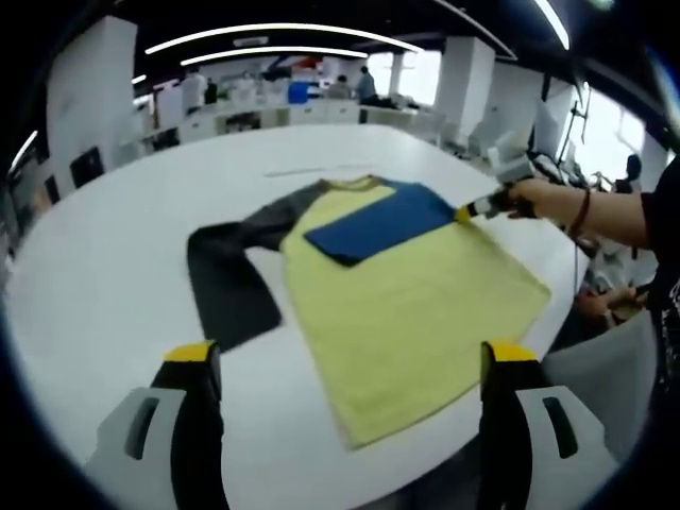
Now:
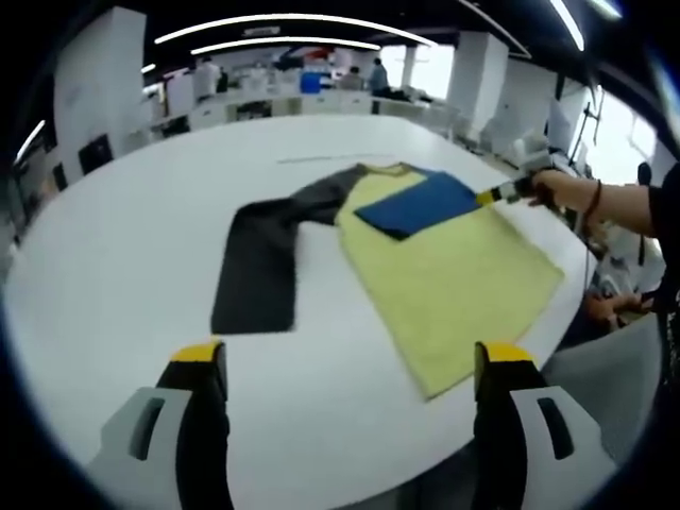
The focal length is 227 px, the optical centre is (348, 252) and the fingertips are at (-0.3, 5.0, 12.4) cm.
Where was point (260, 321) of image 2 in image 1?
[233, 336]
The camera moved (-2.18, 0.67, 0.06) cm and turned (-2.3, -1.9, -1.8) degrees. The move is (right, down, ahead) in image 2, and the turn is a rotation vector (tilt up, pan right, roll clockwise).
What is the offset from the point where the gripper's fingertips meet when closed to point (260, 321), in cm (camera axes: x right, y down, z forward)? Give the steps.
In image 1: (233, 336)
Lens distortion: too large to triangulate
Depth ≈ 20.2 cm
Right of the camera ≈ -8.6 cm
Down from the camera ≈ 6.7 cm
From the fingertips = (right, down, depth) − fingertips = (-8.6, 6.7, 20.2) − (-0.3, 5.0, 12.4) = (-8.3, 1.7, 7.8) cm
Between the fingers? no
